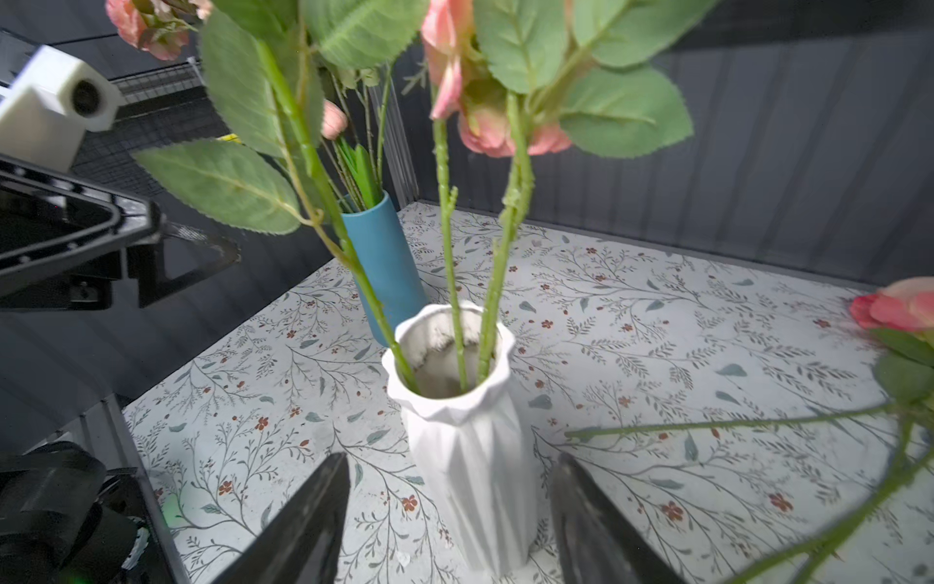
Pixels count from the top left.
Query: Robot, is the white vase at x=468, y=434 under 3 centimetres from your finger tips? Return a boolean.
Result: False
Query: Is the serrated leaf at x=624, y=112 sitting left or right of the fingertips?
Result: Hmm, right.
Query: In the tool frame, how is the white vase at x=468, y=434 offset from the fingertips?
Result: The hand-frame displacement from the fingertips to the white vase at x=468, y=434 is 1 centimetre right, 5 centimetres down and 5 centimetres forward.
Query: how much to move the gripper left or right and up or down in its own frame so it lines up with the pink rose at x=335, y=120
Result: The sideways and vertical offset from the gripper's axis to the pink rose at x=335, y=120 is 12 centimetres left and 8 centimetres up.
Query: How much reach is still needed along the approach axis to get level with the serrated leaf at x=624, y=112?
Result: 6 centimetres from the fingertips.
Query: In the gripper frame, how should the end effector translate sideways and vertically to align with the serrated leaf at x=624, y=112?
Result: Move the gripper 6 centimetres right and 9 centimetres up.
